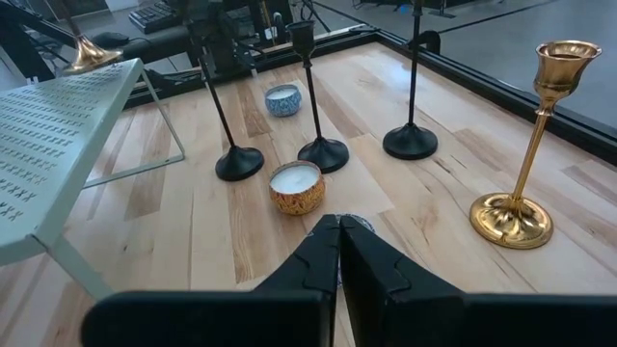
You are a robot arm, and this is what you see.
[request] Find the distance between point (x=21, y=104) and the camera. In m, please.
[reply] Roughly 0.326 metres from the viewpoint.
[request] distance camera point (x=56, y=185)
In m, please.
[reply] Estimated at 0.183 metres.
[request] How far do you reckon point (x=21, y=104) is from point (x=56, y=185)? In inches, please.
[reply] Looks like 8.9 inches.
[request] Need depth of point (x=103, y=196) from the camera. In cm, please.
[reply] I'd estimate 43.6 centimetres.
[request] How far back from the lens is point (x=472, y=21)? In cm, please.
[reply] Point (x=472, y=21) sits about 321.1 centimetres away.
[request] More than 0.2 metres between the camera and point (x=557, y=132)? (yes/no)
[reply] yes
